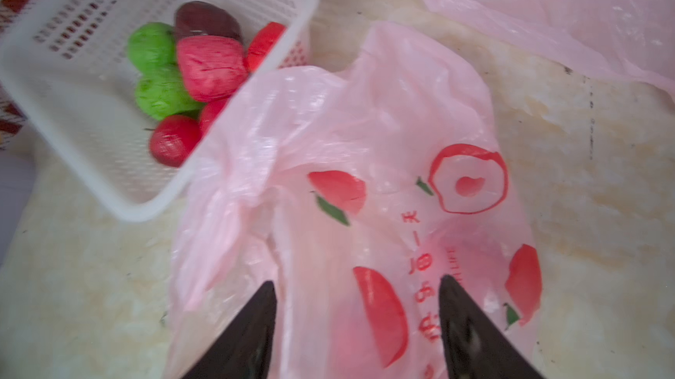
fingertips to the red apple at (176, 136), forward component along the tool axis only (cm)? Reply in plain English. Along where the gripper points, the separation between its tips and the red apple at (176, 136) is 18.9 cm.
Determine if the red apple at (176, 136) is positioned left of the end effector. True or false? true
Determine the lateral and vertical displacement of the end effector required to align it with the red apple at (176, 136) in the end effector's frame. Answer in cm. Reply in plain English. To center the red apple at (176, 136) on the tool axis, the gripper moves 18.6 cm left and 2.2 cm down.
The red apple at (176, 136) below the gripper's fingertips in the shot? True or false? False.
